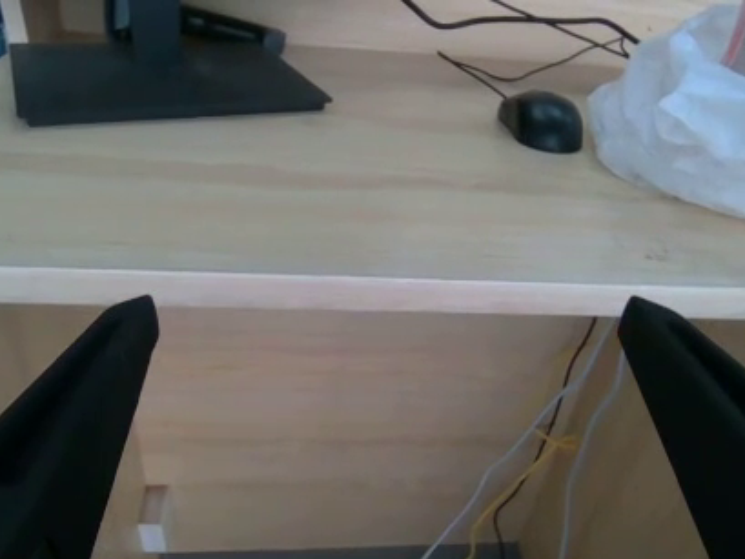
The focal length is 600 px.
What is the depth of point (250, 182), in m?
0.348
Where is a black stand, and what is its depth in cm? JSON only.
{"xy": [159, 82], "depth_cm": 45.4}
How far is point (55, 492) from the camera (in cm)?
8.2
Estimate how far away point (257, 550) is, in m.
1.173
